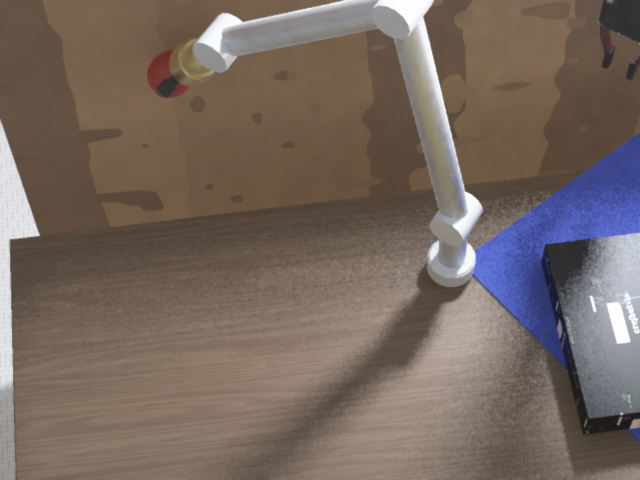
more distant of the point at x=586, y=281 / the point at x=343, y=103: The point at x=343, y=103
the point at x=234, y=35 observed depth: 2.0m
the point at x=435, y=183 distance from lens: 2.1m
the point at x=344, y=77/the point at x=619, y=399 closer to camera: The point at x=619, y=399
3D distance between the point at x=619, y=399 and the point at x=344, y=77: 0.7m
d(the point at x=586, y=281, the point at x=343, y=103): 0.6m
